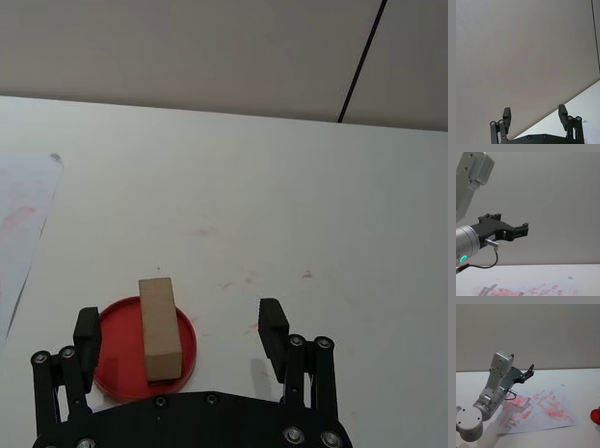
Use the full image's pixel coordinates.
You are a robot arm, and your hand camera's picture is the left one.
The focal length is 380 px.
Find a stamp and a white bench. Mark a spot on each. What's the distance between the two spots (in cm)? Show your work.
Stamp: pixel (159, 327), depth ≈ 19.5 cm
White bench: pixel (344, 197), depth ≈ 34.6 cm
Difference across the image ≈ 18.0 cm
Depth difference = 34.6 − 19.5 = 15.1 cm
Total distance = √(difference across the image² + depth difference²) = √(18.0² + 15.1²) = 23.5 cm
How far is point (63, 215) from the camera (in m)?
0.309
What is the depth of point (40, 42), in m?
0.393
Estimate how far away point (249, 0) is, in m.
0.361
